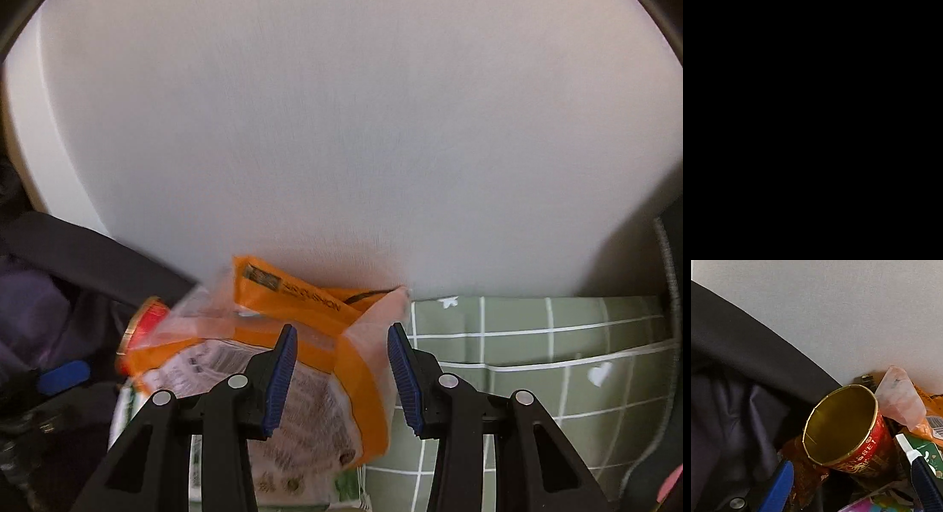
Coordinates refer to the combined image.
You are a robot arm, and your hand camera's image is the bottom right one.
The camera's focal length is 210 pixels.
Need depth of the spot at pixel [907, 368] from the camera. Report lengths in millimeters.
244 mm

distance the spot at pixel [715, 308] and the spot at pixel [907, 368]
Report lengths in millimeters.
222 mm

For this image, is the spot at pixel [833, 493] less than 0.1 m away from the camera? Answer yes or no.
No

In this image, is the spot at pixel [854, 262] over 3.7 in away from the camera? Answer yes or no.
Yes

